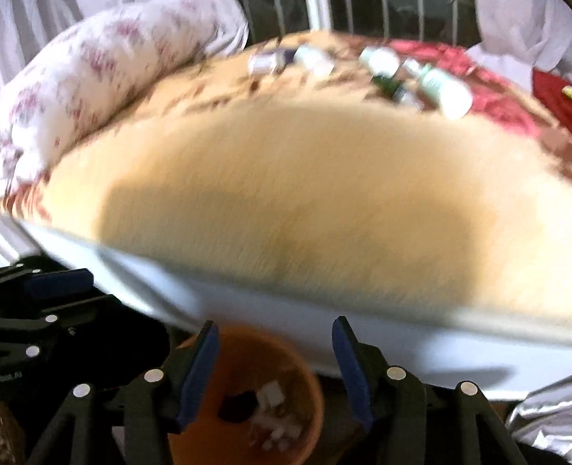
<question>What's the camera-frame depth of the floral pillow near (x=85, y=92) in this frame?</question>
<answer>Looks like 28.7 centimetres.</answer>
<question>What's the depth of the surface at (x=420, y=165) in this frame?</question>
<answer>Looks like 13.8 centimetres.</answer>
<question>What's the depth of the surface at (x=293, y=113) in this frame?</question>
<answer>Looks like 20.9 centimetres.</answer>
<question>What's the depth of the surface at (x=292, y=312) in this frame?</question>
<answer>Looks like 26.6 centimetres.</answer>
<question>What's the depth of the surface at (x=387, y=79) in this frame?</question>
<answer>Looks like 27.7 centimetres.</answer>
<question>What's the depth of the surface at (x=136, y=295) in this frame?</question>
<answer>Looks like 49.6 centimetres.</answer>
